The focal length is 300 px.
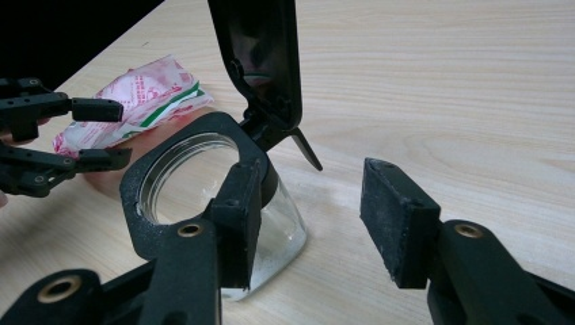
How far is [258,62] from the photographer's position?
13.1cm

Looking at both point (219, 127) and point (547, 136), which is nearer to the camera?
point (219, 127)

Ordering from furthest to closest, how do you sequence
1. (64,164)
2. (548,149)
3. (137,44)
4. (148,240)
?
(137,44)
(64,164)
(548,149)
(148,240)

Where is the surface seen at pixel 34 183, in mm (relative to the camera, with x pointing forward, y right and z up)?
(205, -177, -15)

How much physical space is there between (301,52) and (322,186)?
0.621 ft

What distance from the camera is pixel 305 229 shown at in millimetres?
195

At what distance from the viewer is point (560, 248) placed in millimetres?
152

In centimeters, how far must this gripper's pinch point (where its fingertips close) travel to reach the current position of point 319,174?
11.5

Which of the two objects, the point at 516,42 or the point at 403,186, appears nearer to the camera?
the point at 403,186

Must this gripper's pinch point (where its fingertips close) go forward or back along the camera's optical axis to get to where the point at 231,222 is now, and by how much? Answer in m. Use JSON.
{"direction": "back", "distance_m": 0.038}

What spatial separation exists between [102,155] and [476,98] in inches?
12.13

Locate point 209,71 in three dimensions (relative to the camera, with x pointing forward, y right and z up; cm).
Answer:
(37.8, -9.9, 11.7)

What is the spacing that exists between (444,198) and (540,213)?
0.159 feet

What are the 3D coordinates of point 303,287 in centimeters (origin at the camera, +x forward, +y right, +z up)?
(17.8, 1.0, -7.6)

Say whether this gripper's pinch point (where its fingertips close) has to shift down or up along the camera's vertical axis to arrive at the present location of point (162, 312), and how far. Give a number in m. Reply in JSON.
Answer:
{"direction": "down", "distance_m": 0.018}

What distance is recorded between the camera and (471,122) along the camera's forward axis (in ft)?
0.704

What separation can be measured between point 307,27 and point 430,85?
189 mm

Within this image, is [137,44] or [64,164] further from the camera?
[137,44]

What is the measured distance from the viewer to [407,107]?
24.2cm

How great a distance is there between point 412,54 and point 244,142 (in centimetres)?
21.3

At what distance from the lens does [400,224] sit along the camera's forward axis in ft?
0.243

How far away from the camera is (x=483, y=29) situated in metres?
0.273

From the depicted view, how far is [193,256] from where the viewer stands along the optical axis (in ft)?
0.201

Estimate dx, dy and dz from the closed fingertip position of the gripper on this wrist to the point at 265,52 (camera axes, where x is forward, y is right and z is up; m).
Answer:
(0.008, -0.018, 0.052)

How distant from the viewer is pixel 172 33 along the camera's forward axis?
49.7 cm

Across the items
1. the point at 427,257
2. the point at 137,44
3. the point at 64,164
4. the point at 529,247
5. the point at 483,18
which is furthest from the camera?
the point at 137,44

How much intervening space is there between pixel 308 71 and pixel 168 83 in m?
0.144
